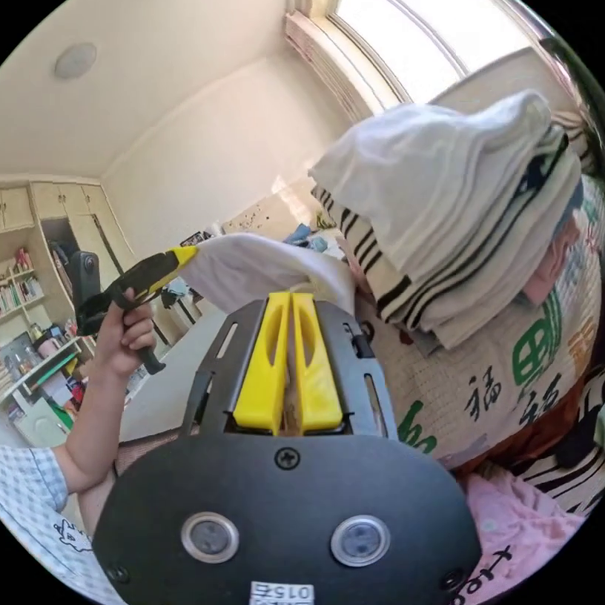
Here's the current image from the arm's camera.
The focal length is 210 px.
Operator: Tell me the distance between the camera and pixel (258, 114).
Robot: 2.32 metres or so.
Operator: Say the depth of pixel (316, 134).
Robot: About 2.49 metres from the camera.
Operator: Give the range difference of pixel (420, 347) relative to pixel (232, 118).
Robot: Something like -2.06 metres.
